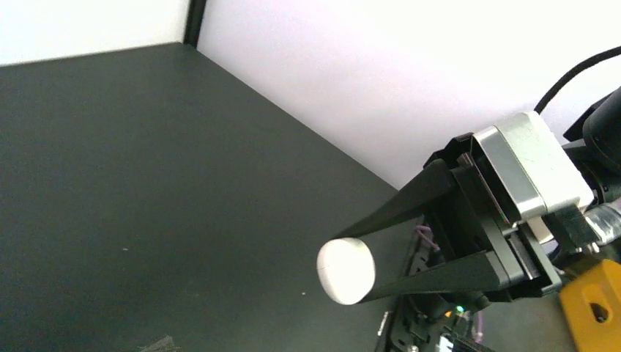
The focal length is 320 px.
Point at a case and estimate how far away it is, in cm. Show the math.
Position in the image: (346, 270)
Endpoints: (341, 238), (352, 304)
Size in the image = sqrt((352 - 341)**2 + (304 - 238)**2) = 67 px
Real size ~ 4.1 cm
Distance = focal length * real size / size in the image = 320 * 4.1 / 67 = 19.6 cm
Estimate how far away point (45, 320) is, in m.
0.303
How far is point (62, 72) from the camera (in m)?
0.546
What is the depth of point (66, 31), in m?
0.585
